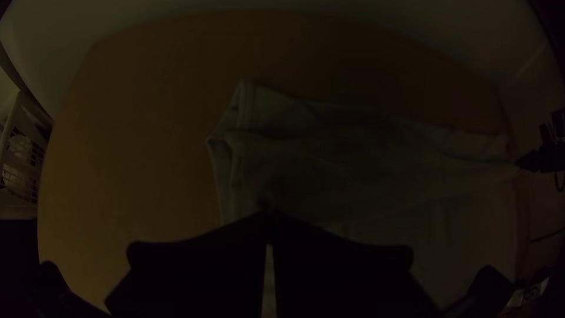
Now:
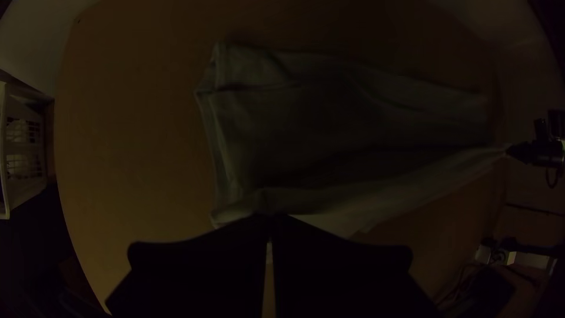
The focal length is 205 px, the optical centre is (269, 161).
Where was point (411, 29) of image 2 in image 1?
[433, 80]
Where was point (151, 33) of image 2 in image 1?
[165, 71]
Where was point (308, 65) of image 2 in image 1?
[349, 114]
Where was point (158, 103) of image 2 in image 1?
[160, 151]
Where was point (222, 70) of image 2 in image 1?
[246, 112]
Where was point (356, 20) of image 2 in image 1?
[385, 73]
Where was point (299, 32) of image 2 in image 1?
[330, 83]
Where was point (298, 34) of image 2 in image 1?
[329, 85]
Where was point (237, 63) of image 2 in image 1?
[265, 106]
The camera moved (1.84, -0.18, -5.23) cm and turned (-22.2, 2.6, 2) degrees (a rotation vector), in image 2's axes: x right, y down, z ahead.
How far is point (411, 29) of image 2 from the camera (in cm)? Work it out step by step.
Same point in image 1: (433, 80)
Lens distortion: too large to triangulate
Estimated depth ≈ 24.3 cm
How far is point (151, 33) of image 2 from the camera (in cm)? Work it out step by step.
Same point in image 1: (165, 71)
Lens distortion: too large to triangulate
Estimated depth ≈ 19.6 cm
